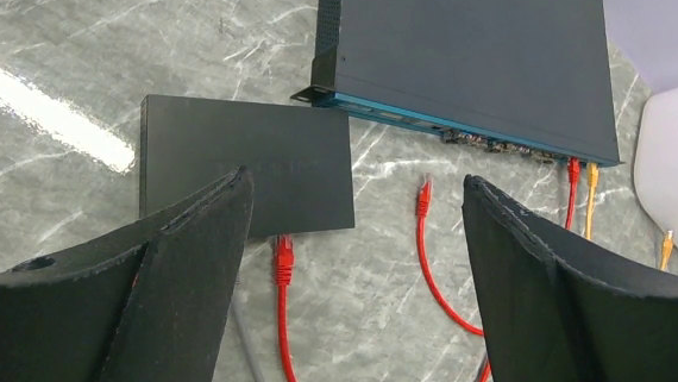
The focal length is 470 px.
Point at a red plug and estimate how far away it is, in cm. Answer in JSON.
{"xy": [283, 252], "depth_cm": 35.1}
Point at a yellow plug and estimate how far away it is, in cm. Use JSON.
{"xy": [592, 167], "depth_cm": 60.1}
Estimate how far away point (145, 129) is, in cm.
30.7
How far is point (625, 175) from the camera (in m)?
0.711
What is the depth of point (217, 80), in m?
0.365
